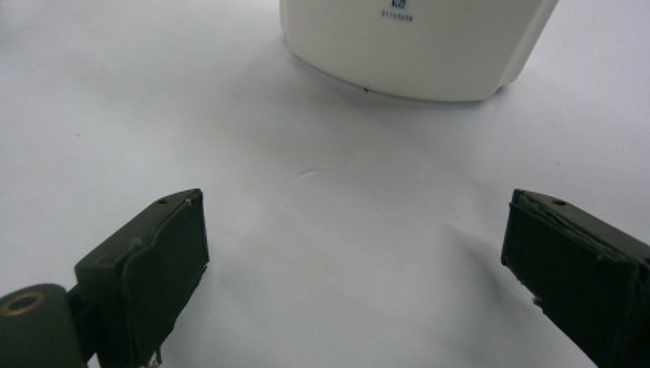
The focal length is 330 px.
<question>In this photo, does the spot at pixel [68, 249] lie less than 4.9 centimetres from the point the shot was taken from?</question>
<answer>No.</answer>
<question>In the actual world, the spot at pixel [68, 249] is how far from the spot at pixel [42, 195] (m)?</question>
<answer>0.026 metres.</answer>
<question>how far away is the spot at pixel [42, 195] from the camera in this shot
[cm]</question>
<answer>11.7 centimetres.</answer>
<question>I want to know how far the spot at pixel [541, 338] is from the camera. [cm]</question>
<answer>9.5 centimetres.</answer>
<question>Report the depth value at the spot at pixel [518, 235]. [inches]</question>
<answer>3.3 inches.</answer>
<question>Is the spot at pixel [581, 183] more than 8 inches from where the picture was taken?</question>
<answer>No.</answer>
